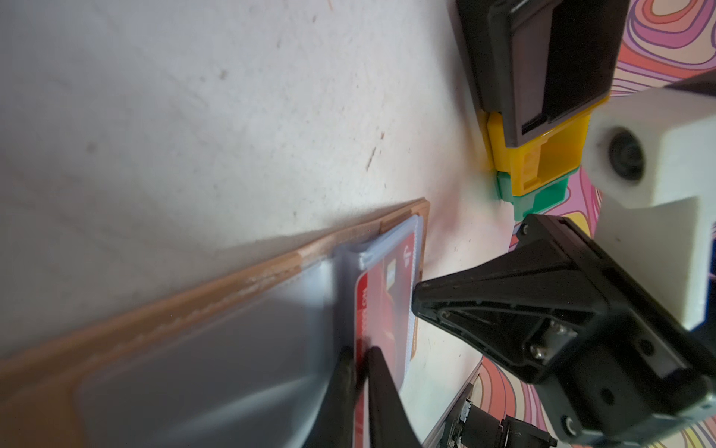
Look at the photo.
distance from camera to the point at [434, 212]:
16.6 cm
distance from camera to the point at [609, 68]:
17.2 cm
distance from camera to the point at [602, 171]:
10.4 cm
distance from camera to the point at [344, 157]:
8.3 cm
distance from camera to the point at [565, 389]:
12.5 cm
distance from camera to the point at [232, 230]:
5.9 cm
